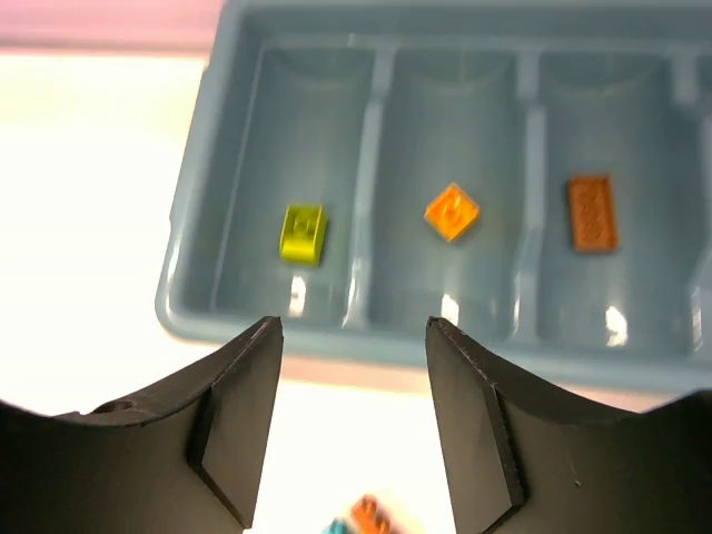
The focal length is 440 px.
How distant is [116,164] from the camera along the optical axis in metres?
0.442

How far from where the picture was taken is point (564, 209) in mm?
370

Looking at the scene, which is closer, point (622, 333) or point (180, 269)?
point (180, 269)

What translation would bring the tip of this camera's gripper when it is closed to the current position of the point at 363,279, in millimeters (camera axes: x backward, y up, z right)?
(-178, 10, 8)

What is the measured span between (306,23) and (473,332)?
29.5 cm

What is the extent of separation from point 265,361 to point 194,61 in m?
0.444

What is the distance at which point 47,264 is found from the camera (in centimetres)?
42.1

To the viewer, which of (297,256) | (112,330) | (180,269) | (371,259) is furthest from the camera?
(112,330)

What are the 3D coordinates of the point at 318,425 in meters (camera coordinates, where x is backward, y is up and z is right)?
(-0.354, -0.130, -0.027)

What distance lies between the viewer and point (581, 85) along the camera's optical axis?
39.1 centimetres

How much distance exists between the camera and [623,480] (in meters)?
0.044

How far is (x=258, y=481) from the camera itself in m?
0.117

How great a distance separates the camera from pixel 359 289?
326mm

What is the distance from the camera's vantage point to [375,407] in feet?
1.157

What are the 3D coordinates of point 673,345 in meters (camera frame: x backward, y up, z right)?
(-0.302, -0.056, 0.224)

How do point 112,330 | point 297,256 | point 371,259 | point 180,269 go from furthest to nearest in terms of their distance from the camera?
1. point 112,330
2. point 297,256
3. point 371,259
4. point 180,269

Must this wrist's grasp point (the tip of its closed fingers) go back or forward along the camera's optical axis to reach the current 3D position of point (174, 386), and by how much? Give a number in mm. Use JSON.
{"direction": "back", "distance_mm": 62}

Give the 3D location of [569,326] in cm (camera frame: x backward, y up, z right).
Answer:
(-34.5, -4.8, 17.2)

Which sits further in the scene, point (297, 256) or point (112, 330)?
point (112, 330)

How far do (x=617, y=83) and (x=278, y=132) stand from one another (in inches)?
12.07

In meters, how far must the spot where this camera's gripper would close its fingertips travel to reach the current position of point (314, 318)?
0.226

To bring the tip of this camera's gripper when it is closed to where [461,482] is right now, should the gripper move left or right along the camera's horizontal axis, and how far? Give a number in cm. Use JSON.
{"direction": "right", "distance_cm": 2.5}

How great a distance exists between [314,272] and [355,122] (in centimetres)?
14.8

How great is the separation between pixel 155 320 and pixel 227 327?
0.468 ft

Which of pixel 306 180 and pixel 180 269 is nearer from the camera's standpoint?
pixel 180 269

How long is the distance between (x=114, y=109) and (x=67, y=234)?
0.142m

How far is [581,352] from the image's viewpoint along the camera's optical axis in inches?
10.55
